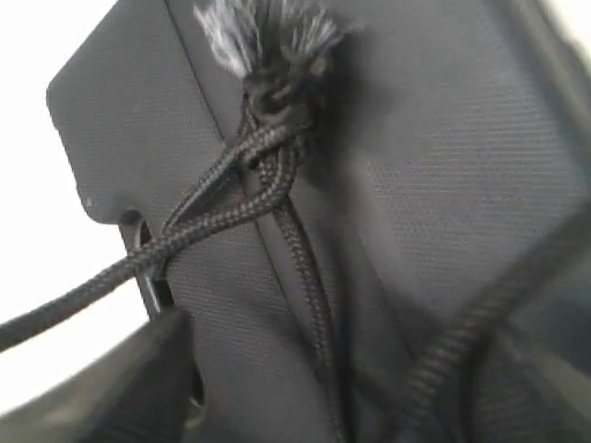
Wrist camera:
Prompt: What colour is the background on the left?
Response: White

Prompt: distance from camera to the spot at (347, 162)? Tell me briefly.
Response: Somewhere near 8 inches.

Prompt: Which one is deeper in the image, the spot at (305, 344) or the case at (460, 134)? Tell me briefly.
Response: Looks like the spot at (305, 344).

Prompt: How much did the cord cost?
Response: I can't tell the cord's price from a photo.

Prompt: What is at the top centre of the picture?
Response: A frayed cord end

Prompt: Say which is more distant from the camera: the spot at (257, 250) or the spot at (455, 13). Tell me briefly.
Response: I think the spot at (257, 250).

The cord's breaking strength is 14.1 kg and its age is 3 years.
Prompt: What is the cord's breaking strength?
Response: The cord's breaking strength is 14.1 kg.

